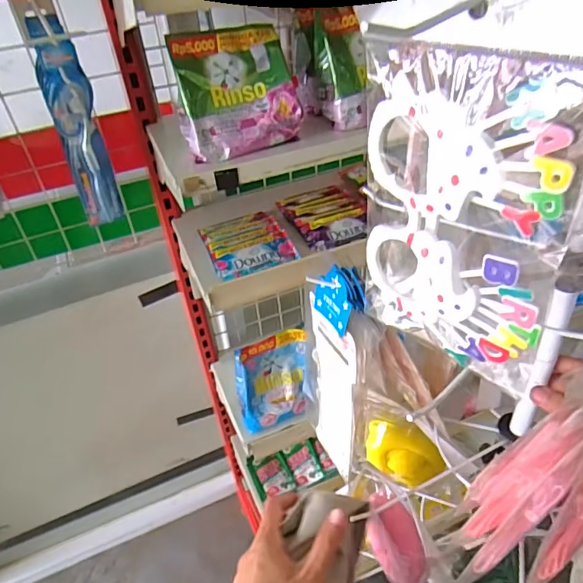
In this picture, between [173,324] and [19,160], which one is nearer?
[19,160]

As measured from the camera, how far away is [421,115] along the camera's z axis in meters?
0.223

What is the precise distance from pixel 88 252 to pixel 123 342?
0.408m

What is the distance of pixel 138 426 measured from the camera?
1567 millimetres

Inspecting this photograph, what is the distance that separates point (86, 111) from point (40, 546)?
1364mm

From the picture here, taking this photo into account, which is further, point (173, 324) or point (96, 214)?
point (173, 324)

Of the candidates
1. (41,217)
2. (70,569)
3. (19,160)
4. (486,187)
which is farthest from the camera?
(70,569)

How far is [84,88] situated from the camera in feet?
1.992

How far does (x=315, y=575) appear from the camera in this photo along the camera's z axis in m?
0.401

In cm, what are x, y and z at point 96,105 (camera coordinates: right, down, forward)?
(-29.8, -28.4, 75.5)

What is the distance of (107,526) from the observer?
4.971 feet

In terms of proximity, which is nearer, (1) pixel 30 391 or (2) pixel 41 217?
(2) pixel 41 217

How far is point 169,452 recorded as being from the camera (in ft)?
5.256

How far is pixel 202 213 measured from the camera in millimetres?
853

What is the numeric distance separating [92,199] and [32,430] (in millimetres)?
1053

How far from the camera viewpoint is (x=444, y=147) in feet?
0.712

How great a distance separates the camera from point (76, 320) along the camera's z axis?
1.453 m

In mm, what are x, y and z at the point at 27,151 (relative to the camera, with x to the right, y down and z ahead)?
(-409, -217, 765)

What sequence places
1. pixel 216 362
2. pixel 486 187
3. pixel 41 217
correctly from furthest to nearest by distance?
pixel 216 362, pixel 41 217, pixel 486 187

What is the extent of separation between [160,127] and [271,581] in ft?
1.998

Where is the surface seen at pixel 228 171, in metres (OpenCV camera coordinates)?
(-0.074, -0.140, 0.577)

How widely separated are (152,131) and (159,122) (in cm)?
1.8

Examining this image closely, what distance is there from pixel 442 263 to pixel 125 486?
1.566 metres
